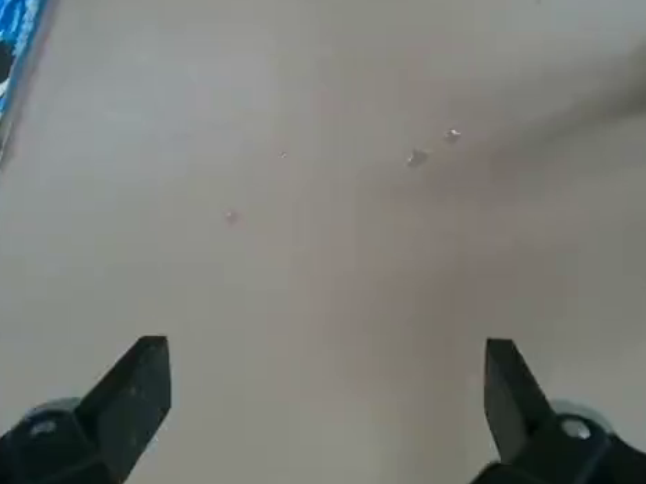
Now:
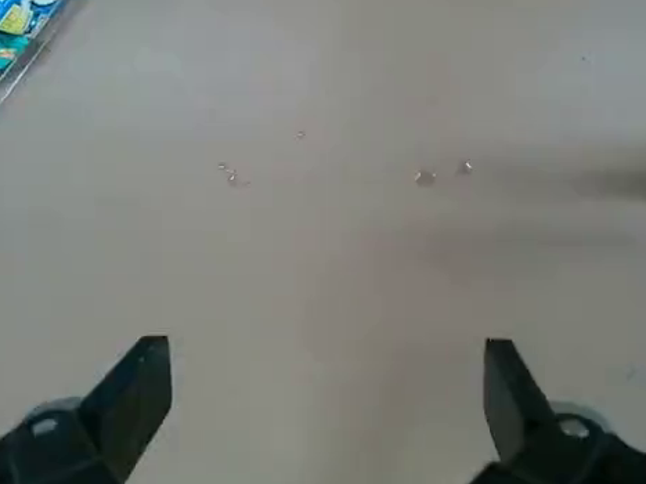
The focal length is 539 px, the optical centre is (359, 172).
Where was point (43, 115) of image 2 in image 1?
[28, 209]
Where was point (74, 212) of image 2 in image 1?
[87, 292]
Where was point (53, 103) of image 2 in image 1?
[33, 194]
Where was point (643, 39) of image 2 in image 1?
out of view
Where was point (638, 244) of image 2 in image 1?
[643, 159]
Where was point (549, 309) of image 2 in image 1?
[574, 247]
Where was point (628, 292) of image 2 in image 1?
out of view
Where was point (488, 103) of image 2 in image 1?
[456, 65]
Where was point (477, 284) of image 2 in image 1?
[497, 244]
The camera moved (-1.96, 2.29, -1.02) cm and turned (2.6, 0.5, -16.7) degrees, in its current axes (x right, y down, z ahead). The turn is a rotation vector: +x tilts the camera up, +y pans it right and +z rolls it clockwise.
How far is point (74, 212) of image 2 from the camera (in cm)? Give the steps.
Same point in image 1: (87, 292)
Lens distortion: small
Corrected for the turn = (87, 292) rotated by (-2.6, -0.5, 16.7) degrees = (52, 233)
Parallax in x = 52 - 74 = -22 px
Pixels from centre = 52 - 359 = -307 px
Depth = (focal length * move right - pixels from centre * move ahead) / parallax = (539 * (-1.96) - (-307) * (-1.02)) / (-22) = (-1056.44 - 313.14) / (-22) = -1369.58 / (-22) = 62.3 cm
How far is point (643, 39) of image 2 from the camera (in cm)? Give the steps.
Same point in image 1: out of view, so can't triangulate
Estimated depth ~ 62.4 cm
